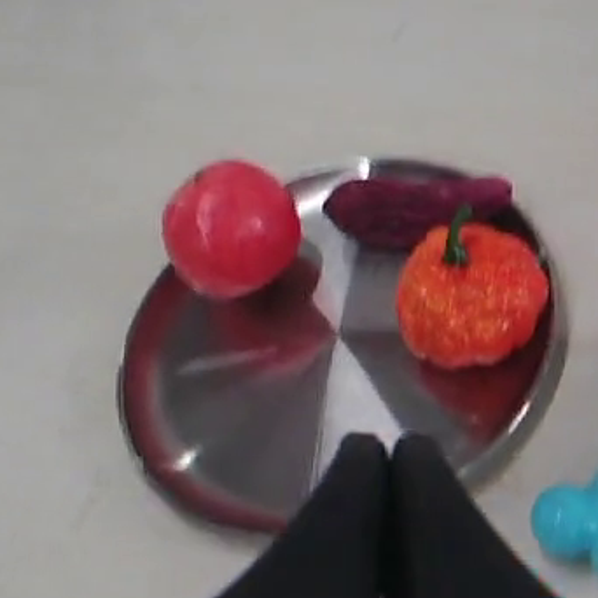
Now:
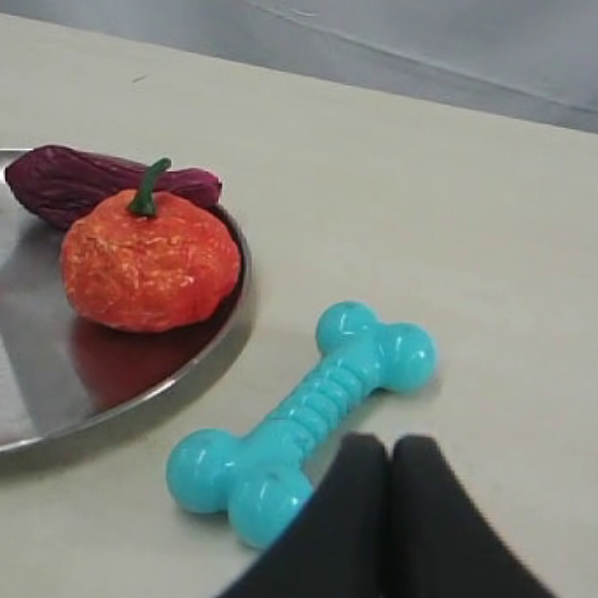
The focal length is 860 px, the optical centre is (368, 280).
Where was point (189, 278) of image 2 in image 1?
[508, 321]
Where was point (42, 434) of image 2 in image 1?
hidden
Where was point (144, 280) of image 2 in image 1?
[471, 333]
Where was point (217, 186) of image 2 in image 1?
[508, 190]
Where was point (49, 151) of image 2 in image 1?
[357, 187]
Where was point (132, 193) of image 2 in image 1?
[442, 238]
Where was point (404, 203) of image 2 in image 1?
out of view
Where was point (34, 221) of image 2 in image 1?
[356, 243]
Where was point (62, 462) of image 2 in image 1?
hidden
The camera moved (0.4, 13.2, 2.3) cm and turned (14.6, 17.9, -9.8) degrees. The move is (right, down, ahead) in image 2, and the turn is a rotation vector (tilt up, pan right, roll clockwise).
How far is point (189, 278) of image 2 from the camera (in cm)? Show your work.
Match in image 1: (508, 321)
Lens distortion: small
Without the rotation = (508, 321) rotated by (-14.6, -17.9, 9.8) degrees = (208, 550)
Shift in y = 550 - 278 = 272 px
Pixels from centre = 550 - 280 = 270 px
Depth = (focal length * move down - pixels from centre * move ahead) / shift = (860 * 13.2 - 270 * 2.3) / 272 = (11352 - 621) / 272 = 10731 / 272 = 39.5 cm
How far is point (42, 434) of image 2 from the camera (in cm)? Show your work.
Match in image 1: hidden, so can't triangulate
Depth ~ 34.6 cm
